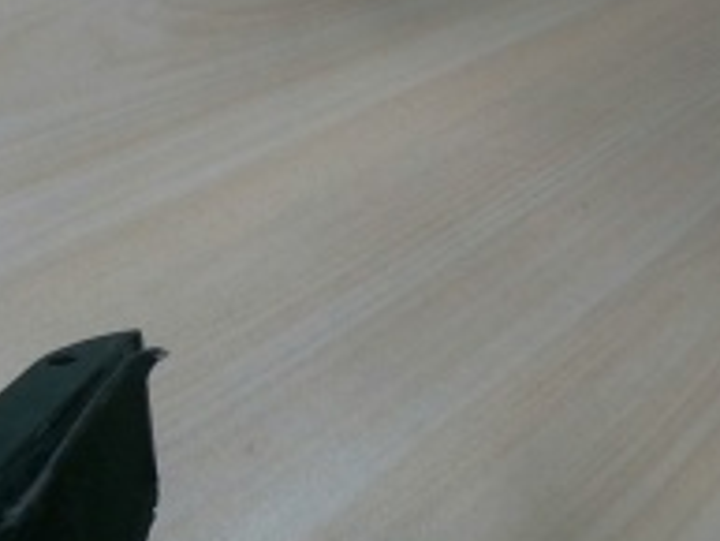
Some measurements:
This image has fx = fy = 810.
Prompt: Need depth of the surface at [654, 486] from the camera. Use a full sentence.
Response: The camera's distance to the surface at [654, 486] comes out to 14.4 centimeters.

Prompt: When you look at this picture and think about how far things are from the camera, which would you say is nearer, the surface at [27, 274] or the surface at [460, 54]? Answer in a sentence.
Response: When the surface at [27, 274] and the surface at [460, 54] are compared by distance to the camera, the closer is the surface at [27, 274].

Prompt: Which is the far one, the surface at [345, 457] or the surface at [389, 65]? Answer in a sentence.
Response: As for the surface at [345, 457] and the surface at [389, 65], the farther away is the surface at [389, 65].

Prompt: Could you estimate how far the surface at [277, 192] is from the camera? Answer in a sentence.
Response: The estimated depth of the surface at [277, 192] from the camera is 18.8 centimeters.

